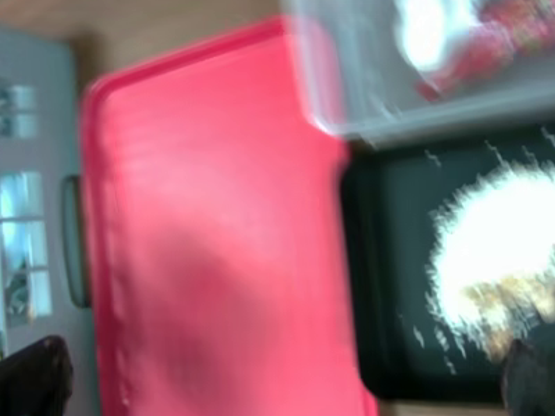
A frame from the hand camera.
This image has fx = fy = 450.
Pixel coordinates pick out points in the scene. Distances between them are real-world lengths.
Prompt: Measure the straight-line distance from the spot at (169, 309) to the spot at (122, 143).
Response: approx. 18.5 centimeters

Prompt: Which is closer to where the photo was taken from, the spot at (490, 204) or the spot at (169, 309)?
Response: the spot at (490, 204)

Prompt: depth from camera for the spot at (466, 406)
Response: approx. 30.8 centimeters

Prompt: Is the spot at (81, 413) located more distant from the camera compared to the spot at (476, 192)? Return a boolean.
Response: true

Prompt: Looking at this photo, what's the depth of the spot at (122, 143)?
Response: approx. 48.8 centimeters

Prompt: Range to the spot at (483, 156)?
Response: approx. 32.3 centimeters

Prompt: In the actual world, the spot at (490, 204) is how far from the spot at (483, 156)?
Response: approx. 3.6 centimeters

